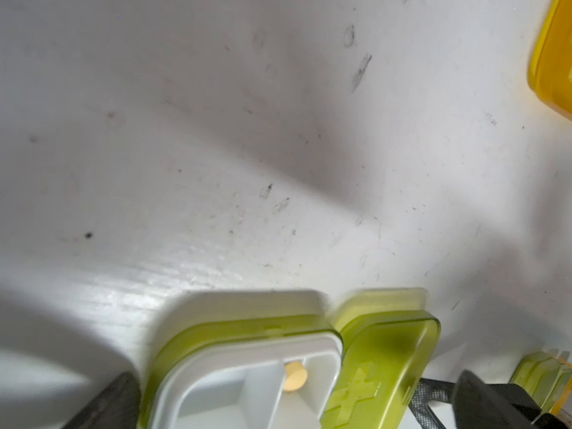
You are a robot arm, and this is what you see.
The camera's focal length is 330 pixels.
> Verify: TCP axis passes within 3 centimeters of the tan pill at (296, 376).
yes
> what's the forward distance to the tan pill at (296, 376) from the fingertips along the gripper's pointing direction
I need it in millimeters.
16 millimeters in the pointing direction.
